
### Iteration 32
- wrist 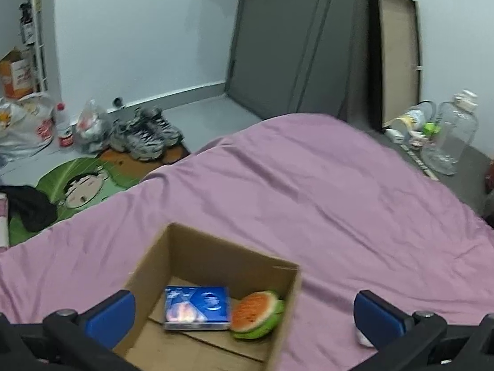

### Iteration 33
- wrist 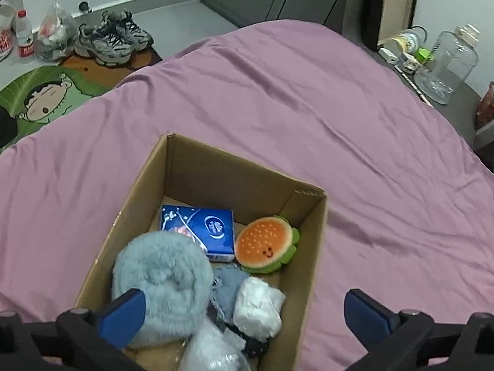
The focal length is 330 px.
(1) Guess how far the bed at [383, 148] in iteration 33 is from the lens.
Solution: 48 cm
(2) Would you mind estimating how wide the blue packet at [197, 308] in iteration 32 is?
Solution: 7 cm
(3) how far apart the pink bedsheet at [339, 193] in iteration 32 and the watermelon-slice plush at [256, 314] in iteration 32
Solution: 31 cm
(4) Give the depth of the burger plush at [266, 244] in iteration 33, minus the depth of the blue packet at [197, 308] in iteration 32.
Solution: -5 cm
